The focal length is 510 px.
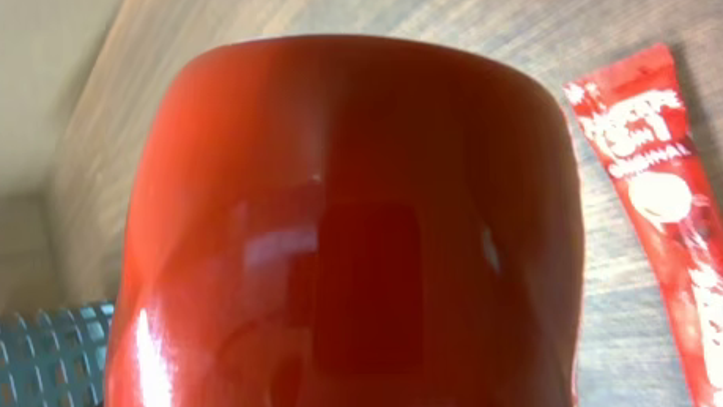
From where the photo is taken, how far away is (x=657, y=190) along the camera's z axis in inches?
7.38

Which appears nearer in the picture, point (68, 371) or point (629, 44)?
point (629, 44)

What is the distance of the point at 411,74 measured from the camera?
0.224 ft

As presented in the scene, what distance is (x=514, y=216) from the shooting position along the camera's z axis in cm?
7.0

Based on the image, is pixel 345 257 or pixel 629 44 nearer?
pixel 345 257

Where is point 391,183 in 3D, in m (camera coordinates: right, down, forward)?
(0.003, -0.002, 0.063)

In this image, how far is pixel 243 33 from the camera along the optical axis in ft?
1.201

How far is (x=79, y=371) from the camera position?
468 millimetres

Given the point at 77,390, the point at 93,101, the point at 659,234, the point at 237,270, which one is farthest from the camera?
the point at 93,101

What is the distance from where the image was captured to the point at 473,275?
2.55 inches

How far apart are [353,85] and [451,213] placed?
2.0 centimetres

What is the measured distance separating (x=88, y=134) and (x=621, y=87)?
630 millimetres

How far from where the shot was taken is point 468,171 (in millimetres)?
67

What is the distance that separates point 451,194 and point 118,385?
0.161 feet

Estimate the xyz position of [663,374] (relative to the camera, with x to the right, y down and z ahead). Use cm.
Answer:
(11.5, 6.6, 20.8)

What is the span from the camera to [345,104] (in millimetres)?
64

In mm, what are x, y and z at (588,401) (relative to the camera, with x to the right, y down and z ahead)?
(97, 85, 230)

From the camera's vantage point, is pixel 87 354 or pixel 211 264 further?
pixel 87 354

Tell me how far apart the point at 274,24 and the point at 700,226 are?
26.4cm

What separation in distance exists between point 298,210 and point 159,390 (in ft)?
0.090

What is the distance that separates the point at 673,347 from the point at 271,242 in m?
0.199

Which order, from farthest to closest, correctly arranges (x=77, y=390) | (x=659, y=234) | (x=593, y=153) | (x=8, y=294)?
(x=8, y=294) > (x=77, y=390) > (x=593, y=153) > (x=659, y=234)

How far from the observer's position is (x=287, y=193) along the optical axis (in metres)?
0.061
